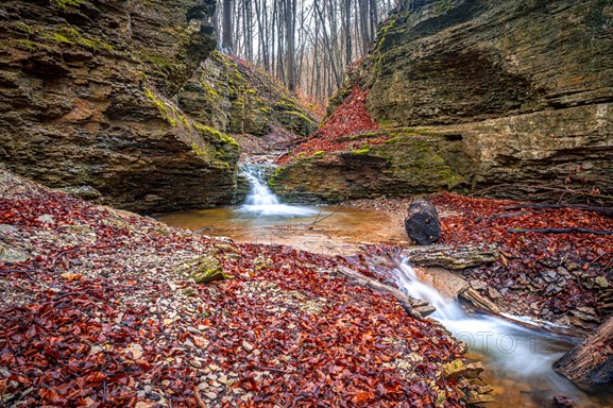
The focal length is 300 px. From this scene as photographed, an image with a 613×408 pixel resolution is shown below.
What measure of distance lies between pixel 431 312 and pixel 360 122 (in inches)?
525

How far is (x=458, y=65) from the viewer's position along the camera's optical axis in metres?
12.5

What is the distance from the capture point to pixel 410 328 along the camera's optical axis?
4.25 m

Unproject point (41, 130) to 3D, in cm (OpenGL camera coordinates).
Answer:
(-680, 190, -756)

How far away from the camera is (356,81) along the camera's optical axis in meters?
20.5

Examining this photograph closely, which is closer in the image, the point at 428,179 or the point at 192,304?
the point at 192,304

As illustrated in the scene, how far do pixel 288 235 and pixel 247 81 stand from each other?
19.5 m

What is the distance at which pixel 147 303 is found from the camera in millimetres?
3400

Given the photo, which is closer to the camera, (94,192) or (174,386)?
(174,386)

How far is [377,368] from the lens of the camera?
130 inches

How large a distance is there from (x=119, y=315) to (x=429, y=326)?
412 cm

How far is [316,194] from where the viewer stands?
13.9m

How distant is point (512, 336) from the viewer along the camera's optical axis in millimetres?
5283

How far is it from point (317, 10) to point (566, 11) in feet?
81.2

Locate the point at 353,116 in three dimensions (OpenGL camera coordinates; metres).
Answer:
(2.77, 5.22, -17.69)

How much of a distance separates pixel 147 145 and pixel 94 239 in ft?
17.5

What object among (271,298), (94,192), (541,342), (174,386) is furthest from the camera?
(94,192)

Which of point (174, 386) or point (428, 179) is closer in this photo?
point (174, 386)

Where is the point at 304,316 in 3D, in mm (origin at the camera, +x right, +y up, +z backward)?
(-29, -1500, -4007)

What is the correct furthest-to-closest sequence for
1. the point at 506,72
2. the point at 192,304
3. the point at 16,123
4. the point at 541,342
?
the point at 506,72 → the point at 16,123 → the point at 541,342 → the point at 192,304

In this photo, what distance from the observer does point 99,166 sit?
866 cm

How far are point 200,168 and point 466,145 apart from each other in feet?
33.9

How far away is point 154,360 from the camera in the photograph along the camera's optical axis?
8.80 feet
